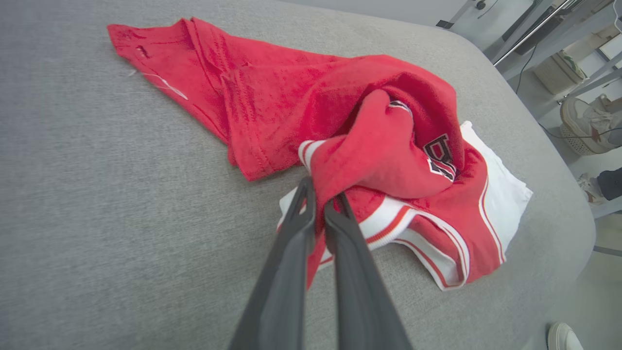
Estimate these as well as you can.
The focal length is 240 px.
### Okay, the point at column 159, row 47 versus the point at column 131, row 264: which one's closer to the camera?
It's the point at column 131, row 264.

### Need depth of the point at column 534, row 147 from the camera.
It's about 38.0 centimeters away.

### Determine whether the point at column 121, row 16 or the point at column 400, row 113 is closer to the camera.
The nearer one is the point at column 400, row 113.

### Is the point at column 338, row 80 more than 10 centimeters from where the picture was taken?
Yes.

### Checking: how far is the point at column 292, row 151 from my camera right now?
Approximately 17.6 centimeters.

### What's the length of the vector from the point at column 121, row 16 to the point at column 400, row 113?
About 25.5 centimeters apart.

